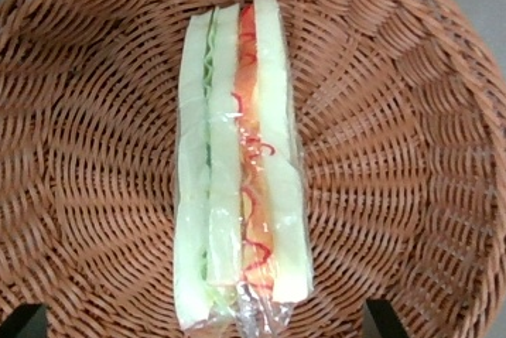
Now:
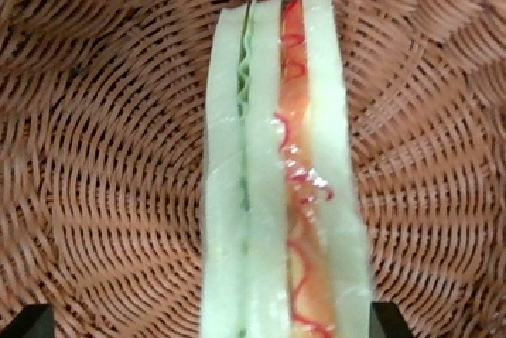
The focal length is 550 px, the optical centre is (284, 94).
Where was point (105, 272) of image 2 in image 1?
[102, 244]
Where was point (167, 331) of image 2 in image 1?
[157, 294]
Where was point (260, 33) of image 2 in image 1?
[222, 32]
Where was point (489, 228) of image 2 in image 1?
[423, 189]
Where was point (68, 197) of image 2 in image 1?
[69, 181]
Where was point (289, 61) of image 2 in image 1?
[244, 53]
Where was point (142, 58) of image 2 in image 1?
[127, 60]
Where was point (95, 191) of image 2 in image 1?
[91, 174]
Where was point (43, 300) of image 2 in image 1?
[50, 271]
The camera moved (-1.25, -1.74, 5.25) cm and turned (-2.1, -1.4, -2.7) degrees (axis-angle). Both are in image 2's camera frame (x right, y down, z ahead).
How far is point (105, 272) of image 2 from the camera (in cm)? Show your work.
Same point in image 1: (102, 244)
Lens distortion: small
With the camera's turn undone = (102, 244) rotated by (2.1, 1.4, 2.7) degrees = (112, 213)
Parallax in y = 213 − 272 = -59 px
Pixels from centre = 213 − 94 = 119 px
Depth = (focal length × move down − pixels from centre × move ahead) ÷ parallax = (550 × (-1.74) − 119 × 5.25) ÷ (-59) = (-957 − 624.75) ÷ (-59) = -1581.75 ÷ (-59) = 26.8 cm
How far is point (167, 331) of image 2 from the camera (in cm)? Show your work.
Same point in image 1: (157, 294)
Lens distortion: small
With the camera's turn undone = (157, 294) rotated by (2.1, 1.4, 2.7) degrees = (164, 265)
Parallax in y = 265 − 331 = -66 px
Pixels from centre = 265 − 94 = 171 px
Depth = (focal length × move down − pixels from centre × move ahead) ÷ parallax = (550 × (-1.74) − 171 × 5.25) ÷ (-66) = (-957 − 897.75) ÷ (-66) = -1854.75 ÷ (-66) = 28.1 cm
